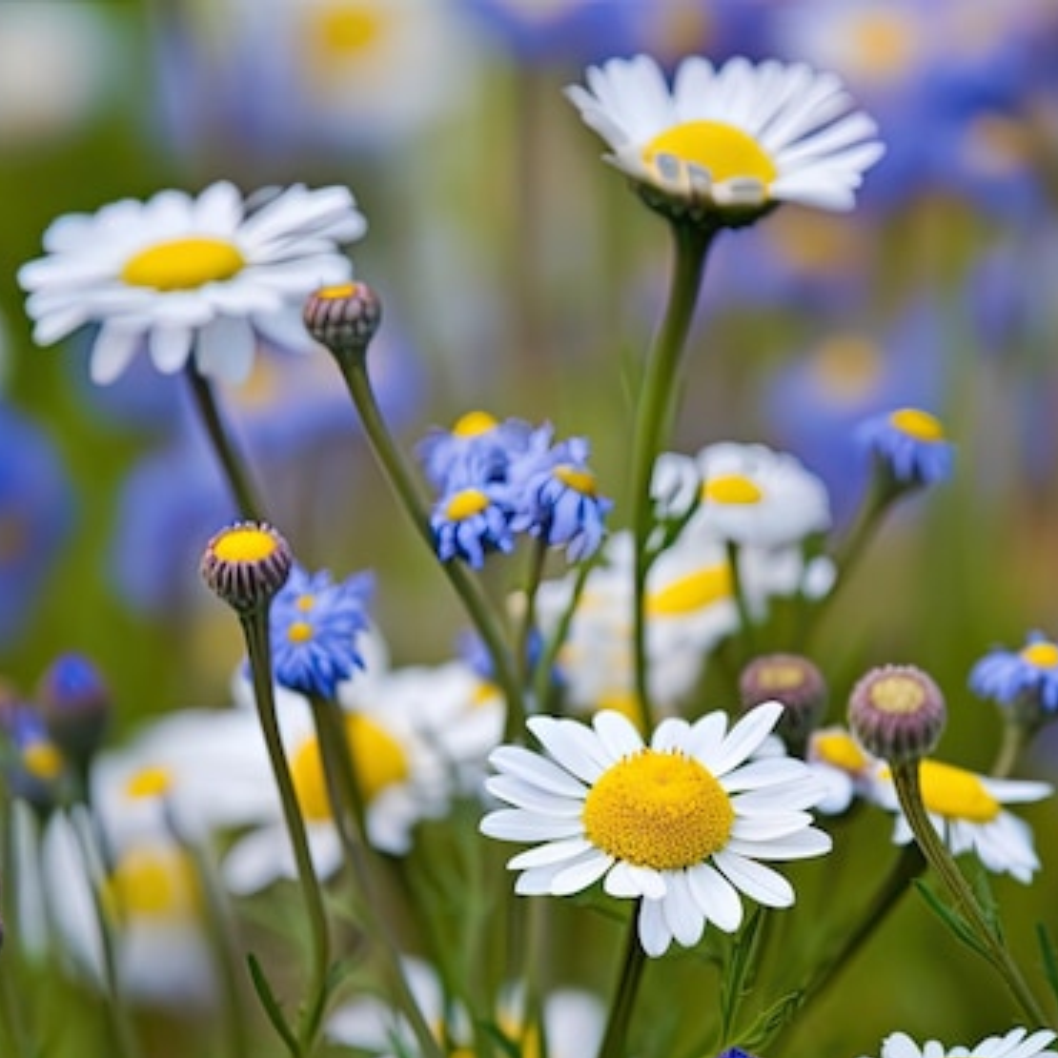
In camera coordinates, the daisy flower at [656, 816] has a depth of 38.5 cm.
The overall length of the small white flower at [190, 275] works out to 3.9 cm.
The yellow pollen disc at [659, 813] measures 1.5 cm across.
Taking its longest dimension, the daisy flower at [656, 816] measures about 3.5 cm.
The camera sees the small white flower at [190, 275] at a depth of 43.4 cm.
